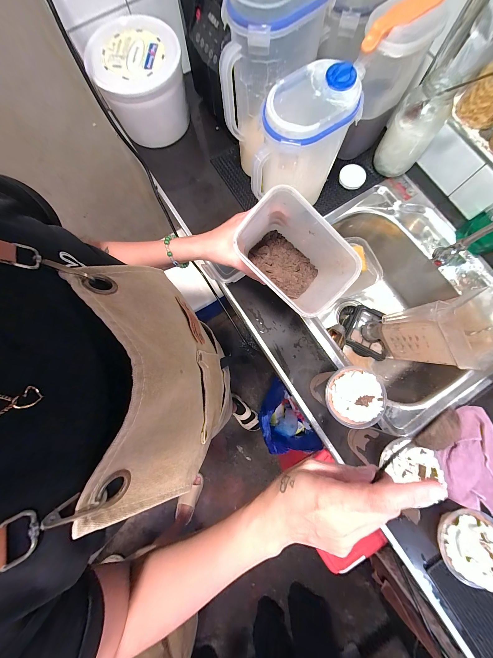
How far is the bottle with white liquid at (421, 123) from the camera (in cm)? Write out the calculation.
Opposite edges: (450, 70), (380, 175)
Actual span: about 28.1 cm
Span in the image = sqrt((450 - 380)^2 + (175 - 70)^2) = 126 px
Focal length: about 220 px
Distance from the camera = focal length * actual span / span in the image = 220 * 28.1 / 126 = 49.1 cm
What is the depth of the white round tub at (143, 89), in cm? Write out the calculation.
Opposite edges: (143, 14), (143, 147)
Actual span: about 32.3 cm
Span in the image = 147 - 14 = 133 px
Distance from the camera = focal length * actual span / span in the image = 220 * 32.3 / 133 = 53.4 cm
